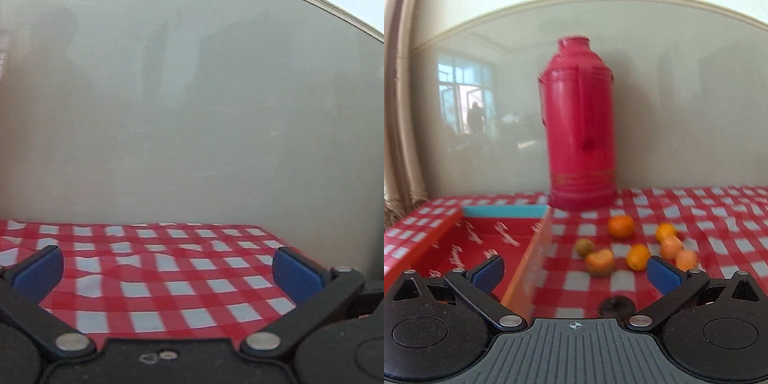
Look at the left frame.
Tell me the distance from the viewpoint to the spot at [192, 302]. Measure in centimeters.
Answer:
Roughly 35.7 cm.
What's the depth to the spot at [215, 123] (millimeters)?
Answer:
Roughly 611 mm.
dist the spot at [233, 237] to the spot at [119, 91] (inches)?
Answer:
Roughly 12.9 in.
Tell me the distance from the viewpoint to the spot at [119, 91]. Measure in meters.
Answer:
Roughly 0.528 m.
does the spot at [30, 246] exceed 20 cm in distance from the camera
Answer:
Yes.
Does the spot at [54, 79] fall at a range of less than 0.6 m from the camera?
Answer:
Yes.
